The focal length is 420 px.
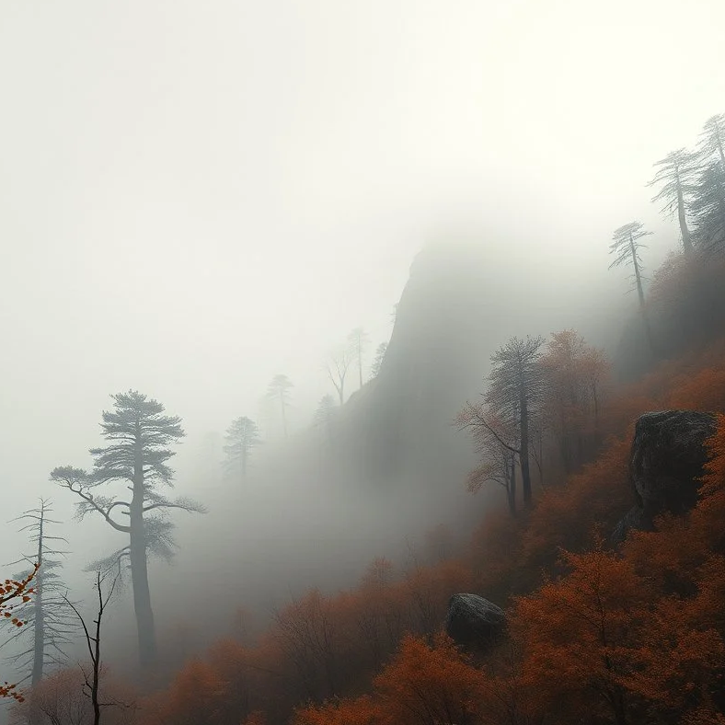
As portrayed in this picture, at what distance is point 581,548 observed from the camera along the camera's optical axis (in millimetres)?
20742

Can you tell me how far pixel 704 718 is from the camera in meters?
10.8

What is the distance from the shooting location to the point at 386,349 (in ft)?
210

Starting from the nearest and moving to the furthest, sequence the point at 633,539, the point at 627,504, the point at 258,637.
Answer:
1. the point at 633,539
2. the point at 627,504
3. the point at 258,637

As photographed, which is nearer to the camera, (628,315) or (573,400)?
(573,400)

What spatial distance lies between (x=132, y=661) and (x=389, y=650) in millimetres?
18859

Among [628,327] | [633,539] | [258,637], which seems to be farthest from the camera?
[628,327]

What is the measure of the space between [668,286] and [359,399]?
122ft

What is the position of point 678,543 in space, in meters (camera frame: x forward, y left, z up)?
(15.09, -10.58, -6.13)

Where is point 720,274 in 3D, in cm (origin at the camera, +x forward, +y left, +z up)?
(2487, -1982, 490)

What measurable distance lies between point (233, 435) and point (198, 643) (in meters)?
28.3

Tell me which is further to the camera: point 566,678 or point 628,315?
point 628,315

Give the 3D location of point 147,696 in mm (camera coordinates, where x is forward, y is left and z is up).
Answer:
(23055, 12228, -18812)

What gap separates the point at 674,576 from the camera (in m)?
14.8

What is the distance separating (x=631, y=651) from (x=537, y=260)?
52.2 meters

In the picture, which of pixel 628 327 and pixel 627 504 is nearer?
pixel 627 504

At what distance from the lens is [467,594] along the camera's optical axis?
70.3 feet

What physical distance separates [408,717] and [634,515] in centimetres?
1227

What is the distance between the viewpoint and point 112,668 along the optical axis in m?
27.5

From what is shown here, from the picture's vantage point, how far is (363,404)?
5501 cm

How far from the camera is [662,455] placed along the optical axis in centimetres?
1760

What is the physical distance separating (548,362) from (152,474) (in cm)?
2849

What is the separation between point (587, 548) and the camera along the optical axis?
808 inches
